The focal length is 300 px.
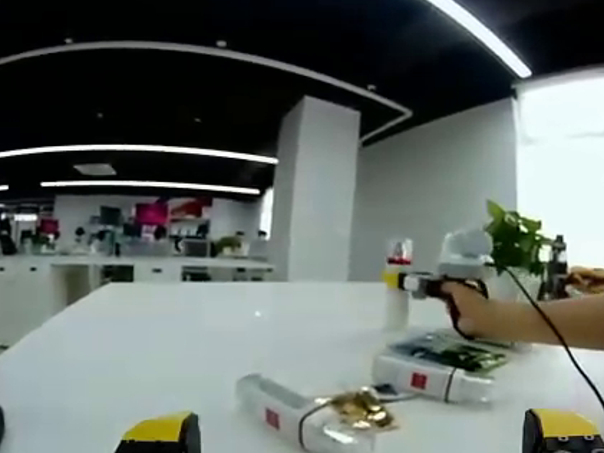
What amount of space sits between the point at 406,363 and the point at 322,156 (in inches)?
118.71

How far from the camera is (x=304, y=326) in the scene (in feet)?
1.65

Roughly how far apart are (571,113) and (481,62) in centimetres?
94.4

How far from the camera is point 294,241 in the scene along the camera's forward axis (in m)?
2.94

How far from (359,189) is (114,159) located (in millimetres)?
4128

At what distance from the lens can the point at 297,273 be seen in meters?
2.91

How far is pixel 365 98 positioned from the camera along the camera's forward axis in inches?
125.57

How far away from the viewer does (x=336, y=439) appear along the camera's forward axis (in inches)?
5.91

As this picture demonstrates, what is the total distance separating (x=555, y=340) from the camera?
237 millimetres

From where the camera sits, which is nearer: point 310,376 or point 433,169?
point 310,376

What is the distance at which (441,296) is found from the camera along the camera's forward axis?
0.42 m

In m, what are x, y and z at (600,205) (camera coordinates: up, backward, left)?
(0.279, -1.416, -2.127)

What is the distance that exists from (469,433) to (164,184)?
568.7 cm

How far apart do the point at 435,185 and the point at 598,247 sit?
1800 millimetres

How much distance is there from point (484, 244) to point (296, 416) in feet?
1.17

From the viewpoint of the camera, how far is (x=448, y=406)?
0.21 m

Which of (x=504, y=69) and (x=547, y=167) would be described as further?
(x=504, y=69)

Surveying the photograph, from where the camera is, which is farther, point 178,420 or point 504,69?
point 504,69

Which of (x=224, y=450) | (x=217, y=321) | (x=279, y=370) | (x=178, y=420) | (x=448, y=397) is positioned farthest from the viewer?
(x=217, y=321)

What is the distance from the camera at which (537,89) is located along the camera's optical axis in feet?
6.47

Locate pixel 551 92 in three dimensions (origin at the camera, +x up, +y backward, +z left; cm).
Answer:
(134.4, -183.7, -209.3)

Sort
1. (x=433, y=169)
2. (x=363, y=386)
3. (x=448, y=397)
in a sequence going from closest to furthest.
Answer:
(x=448, y=397) → (x=363, y=386) → (x=433, y=169)

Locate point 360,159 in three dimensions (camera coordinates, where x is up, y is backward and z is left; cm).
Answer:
(97.6, -426.9, -81.7)
